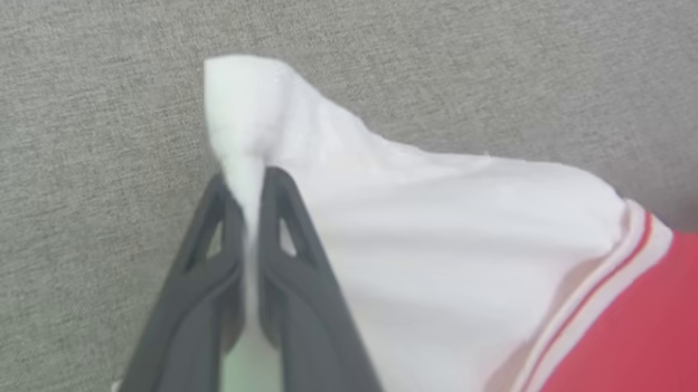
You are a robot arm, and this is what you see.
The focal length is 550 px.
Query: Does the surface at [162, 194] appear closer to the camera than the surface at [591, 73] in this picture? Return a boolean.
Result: true
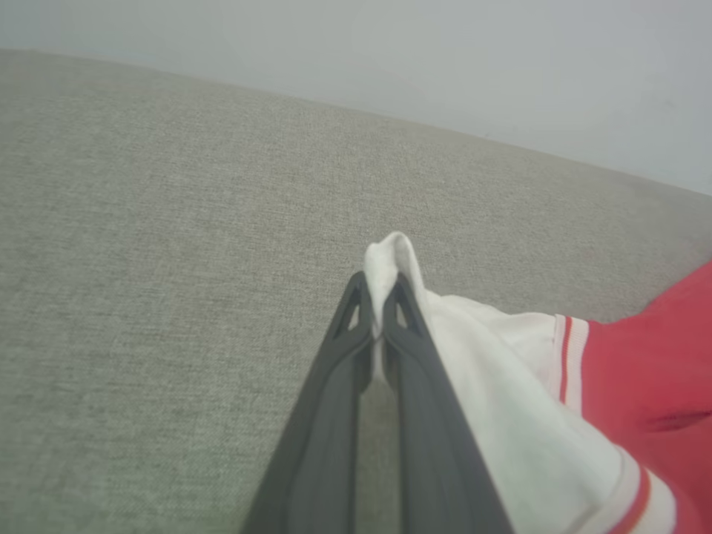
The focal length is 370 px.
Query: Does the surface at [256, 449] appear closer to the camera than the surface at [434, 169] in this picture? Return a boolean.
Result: true
